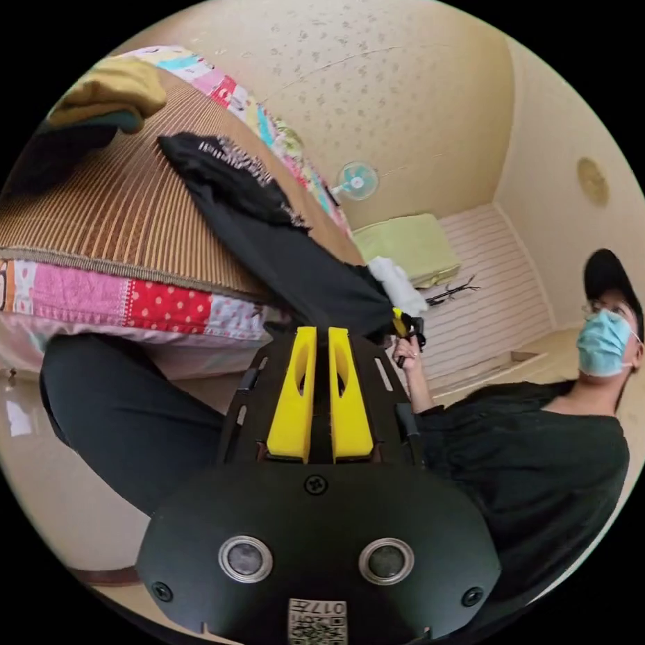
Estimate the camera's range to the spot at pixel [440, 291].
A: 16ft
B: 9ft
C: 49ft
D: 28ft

B: 9ft

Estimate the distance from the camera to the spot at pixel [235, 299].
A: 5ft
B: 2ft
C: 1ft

C: 1ft

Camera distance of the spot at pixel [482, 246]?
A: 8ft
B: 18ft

A: 8ft

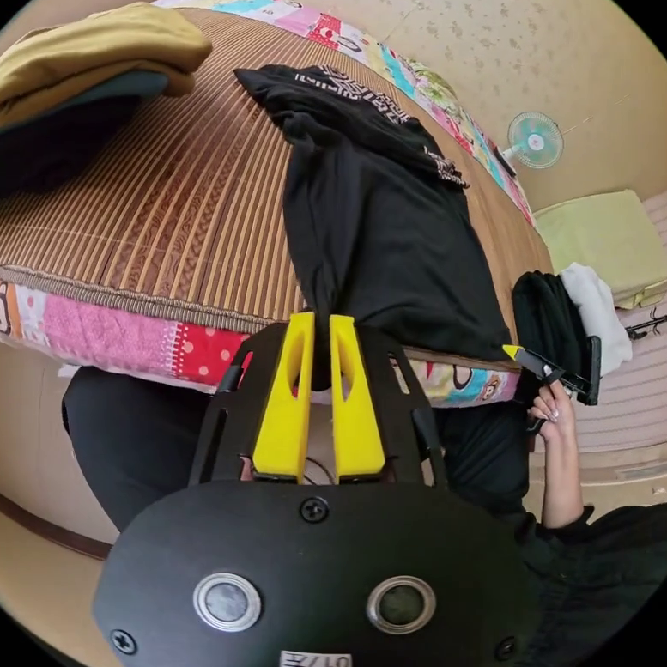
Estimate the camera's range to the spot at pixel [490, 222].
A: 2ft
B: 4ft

A: 2ft

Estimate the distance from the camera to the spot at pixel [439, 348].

1ft

